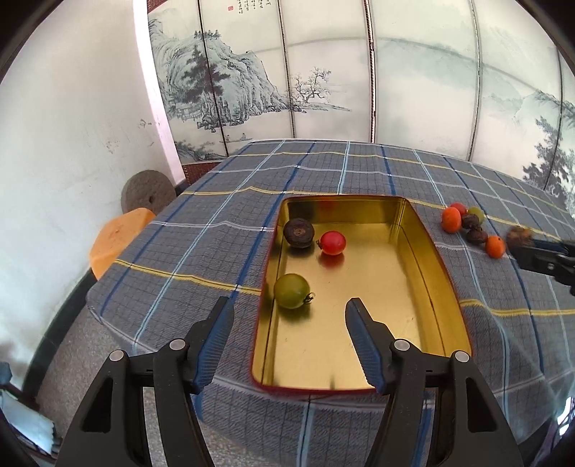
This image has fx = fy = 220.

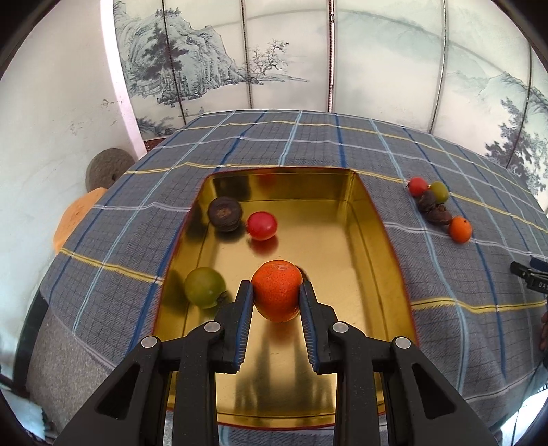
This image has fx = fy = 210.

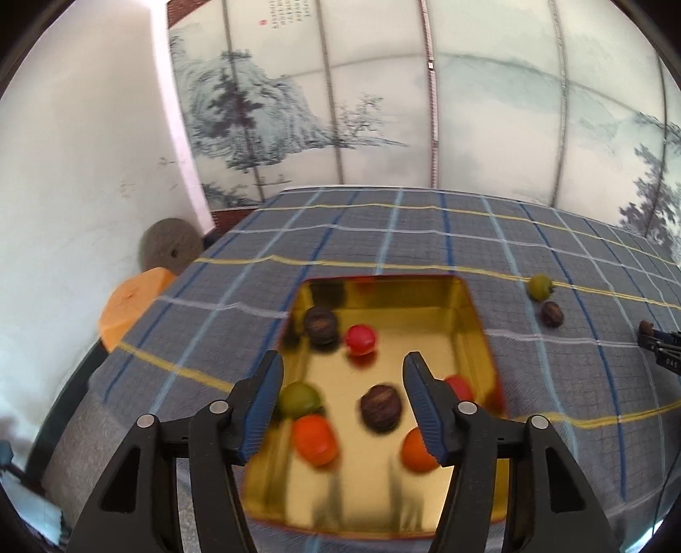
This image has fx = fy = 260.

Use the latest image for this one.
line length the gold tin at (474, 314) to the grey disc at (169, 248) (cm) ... 164
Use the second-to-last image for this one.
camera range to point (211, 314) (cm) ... 17
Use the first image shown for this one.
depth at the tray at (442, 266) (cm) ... 18
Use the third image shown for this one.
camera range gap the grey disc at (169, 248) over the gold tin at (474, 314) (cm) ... 111
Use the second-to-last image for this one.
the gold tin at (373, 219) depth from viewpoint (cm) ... 19
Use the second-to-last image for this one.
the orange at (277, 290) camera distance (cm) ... 12
